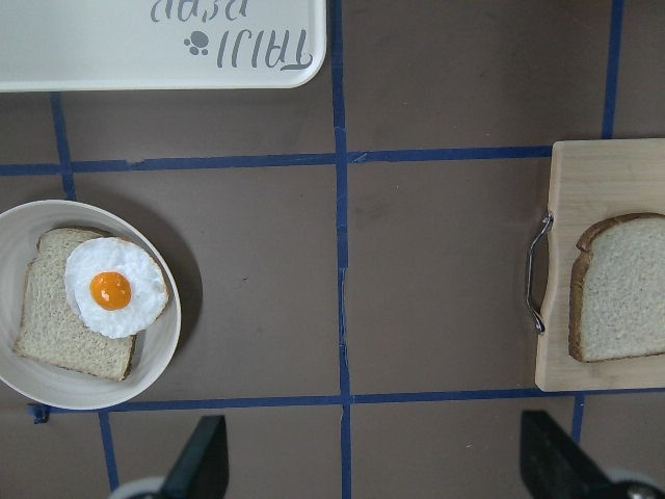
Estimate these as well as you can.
Give the horizontal offset in the image from the fingertips to the bread at pixel 617,278.
9.4 in right.
Please report the distance between the lens and the bread at pixel 617,278.
16.9 in.
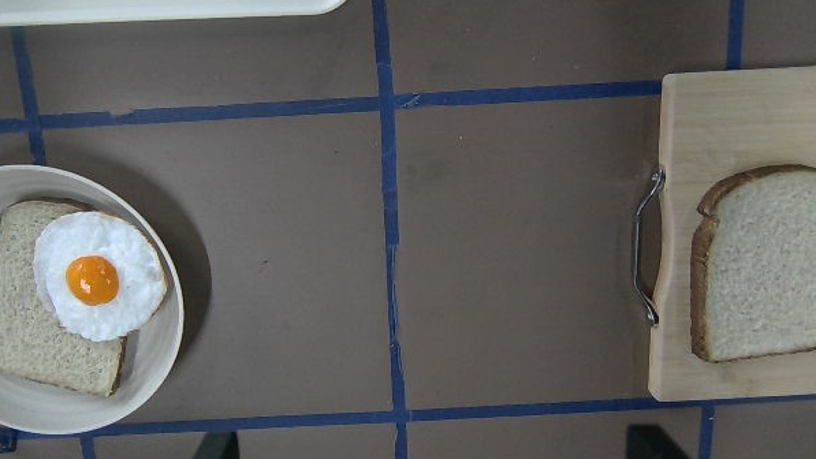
Give the horizontal offset in the image from the fingertips to the bread at pixel 753,243.
9.5 in right.
Please report the distance between the lens and the bread at pixel 753,243.
17.1 in.
